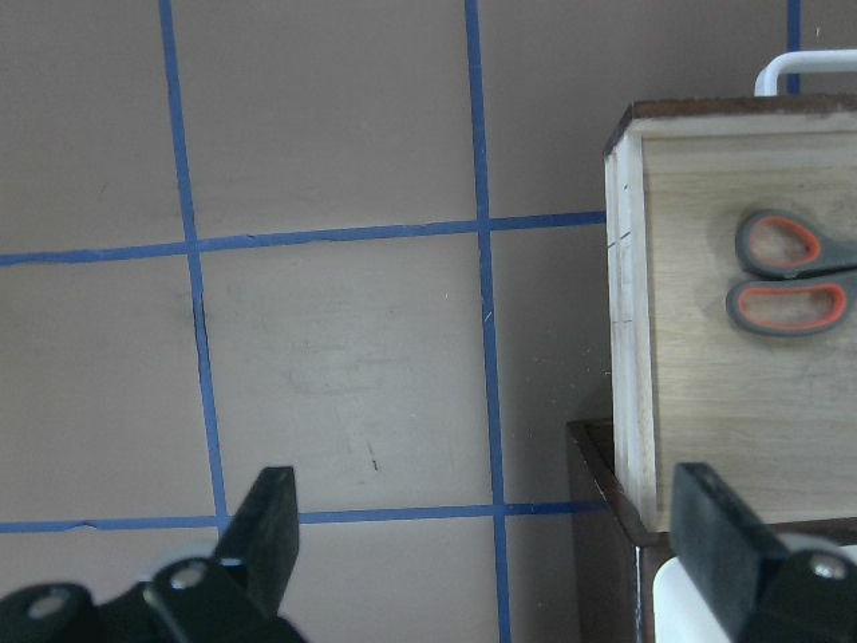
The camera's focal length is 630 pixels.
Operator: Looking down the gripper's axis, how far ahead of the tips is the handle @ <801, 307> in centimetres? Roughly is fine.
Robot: 23
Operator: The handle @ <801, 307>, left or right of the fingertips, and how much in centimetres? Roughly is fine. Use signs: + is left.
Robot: -20
